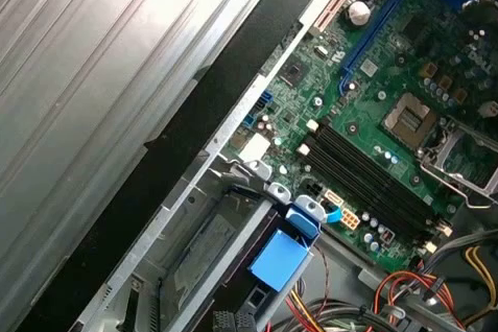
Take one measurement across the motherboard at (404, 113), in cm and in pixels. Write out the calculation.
True size ≈ 21.8 cm
Edge pixels: (334, 207), (485, 5)
Size in pixels = √((485 - 334)² + (207 - 5)²) = 252 px
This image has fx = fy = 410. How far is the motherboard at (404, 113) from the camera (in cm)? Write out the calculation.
Depth = focal length · true size / size in pixels = 410 · 21.8 / 252 = 35.5 cm
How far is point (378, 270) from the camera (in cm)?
37.2
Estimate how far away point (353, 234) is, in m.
0.36
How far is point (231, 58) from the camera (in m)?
0.18
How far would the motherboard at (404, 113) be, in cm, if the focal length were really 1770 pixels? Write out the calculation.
Depth = focal length · true size / size in pixels = 1770 · 21.8 / 252 = 153.1 cm
